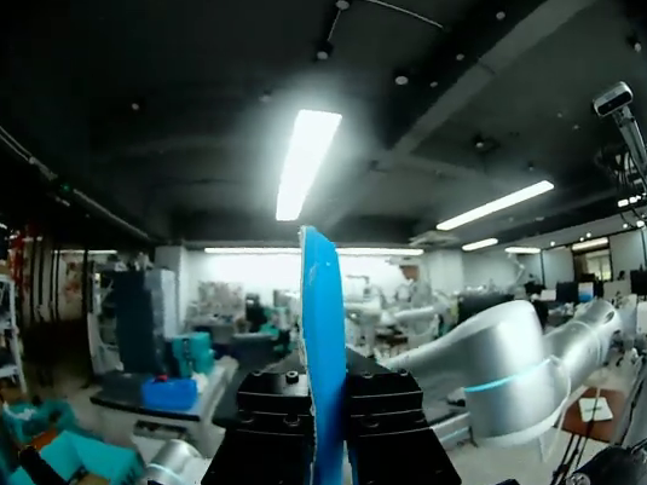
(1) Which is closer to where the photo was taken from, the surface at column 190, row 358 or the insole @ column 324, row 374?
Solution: insole @ column 324, row 374
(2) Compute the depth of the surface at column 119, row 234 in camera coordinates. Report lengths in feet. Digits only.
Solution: 14.4
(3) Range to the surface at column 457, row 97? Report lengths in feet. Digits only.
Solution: 4.8
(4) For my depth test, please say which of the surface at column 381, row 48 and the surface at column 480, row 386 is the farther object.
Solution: surface at column 381, row 48
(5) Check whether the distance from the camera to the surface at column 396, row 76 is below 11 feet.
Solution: yes
